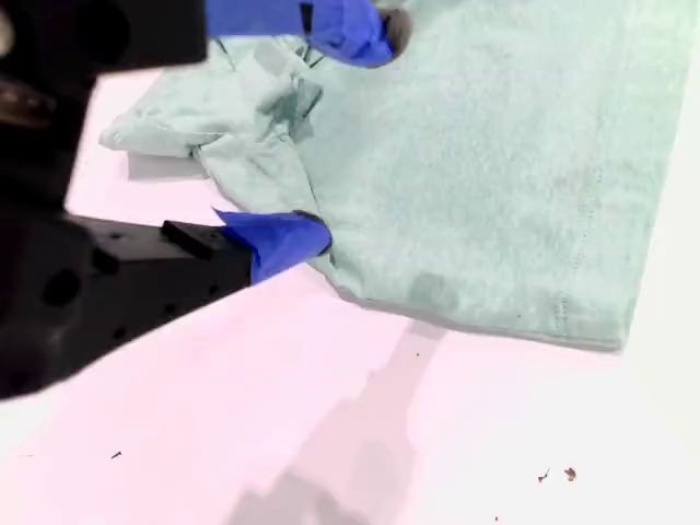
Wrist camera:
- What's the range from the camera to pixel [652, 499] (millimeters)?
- Pixel [652, 499] appears at a camera distance of 100 mm.
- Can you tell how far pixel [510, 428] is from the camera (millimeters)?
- Pixel [510, 428] sits 121 mm from the camera.
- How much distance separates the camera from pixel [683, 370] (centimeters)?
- Pixel [683, 370] has a depth from the camera of 10.7 cm.
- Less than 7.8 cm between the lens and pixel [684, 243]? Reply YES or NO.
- NO
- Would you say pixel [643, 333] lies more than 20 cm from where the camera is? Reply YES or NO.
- NO
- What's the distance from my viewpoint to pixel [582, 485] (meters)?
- The range from the camera to pixel [582, 485] is 0.108 m.
